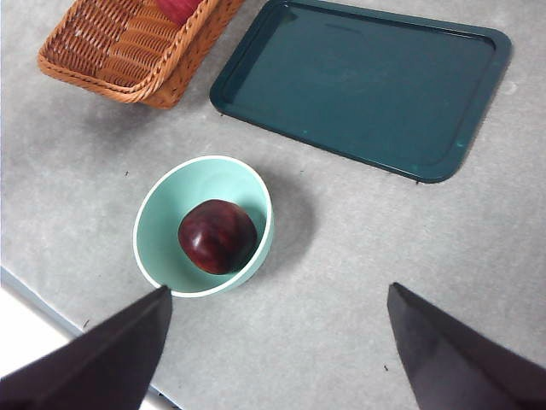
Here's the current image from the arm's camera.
distance from the dark tray at (363, 81) to the spot at (30, 114) (mm)?
Answer: 430
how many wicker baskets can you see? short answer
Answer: one, partly in view
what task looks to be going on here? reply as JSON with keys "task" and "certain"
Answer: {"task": "likely picking up or placing the dark red fruit-like item in the bowl", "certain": false}
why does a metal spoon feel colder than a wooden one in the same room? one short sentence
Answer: Metal conducts heat away from your hand faster than wood does.
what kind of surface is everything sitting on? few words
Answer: grey, speckled, concrete-look surface
I want to know how far the dark tray at (363, 81) is from the camera. I need it in mm.
Answer: 377
